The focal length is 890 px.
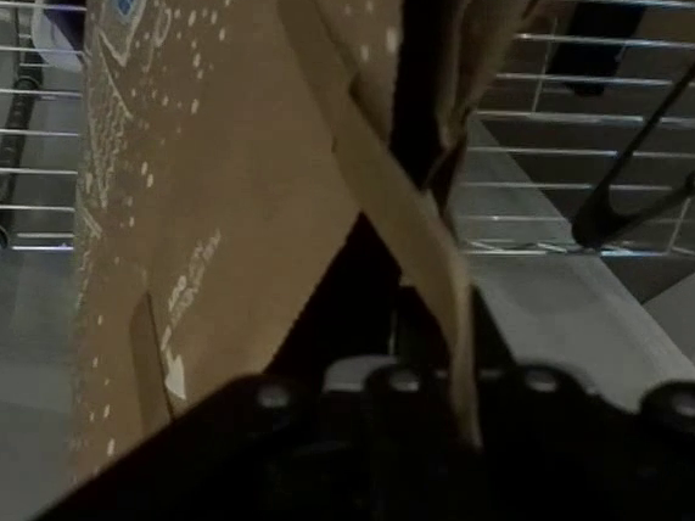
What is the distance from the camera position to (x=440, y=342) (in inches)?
5.68

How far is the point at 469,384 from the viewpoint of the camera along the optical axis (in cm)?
12.4

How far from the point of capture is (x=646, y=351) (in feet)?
3.719

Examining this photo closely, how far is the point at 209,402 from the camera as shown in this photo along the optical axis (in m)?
0.121

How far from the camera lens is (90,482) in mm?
102

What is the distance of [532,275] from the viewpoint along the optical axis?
1.185m

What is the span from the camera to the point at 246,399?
0.120 m

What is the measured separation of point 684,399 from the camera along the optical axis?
4.99 inches

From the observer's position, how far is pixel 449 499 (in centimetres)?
9.5
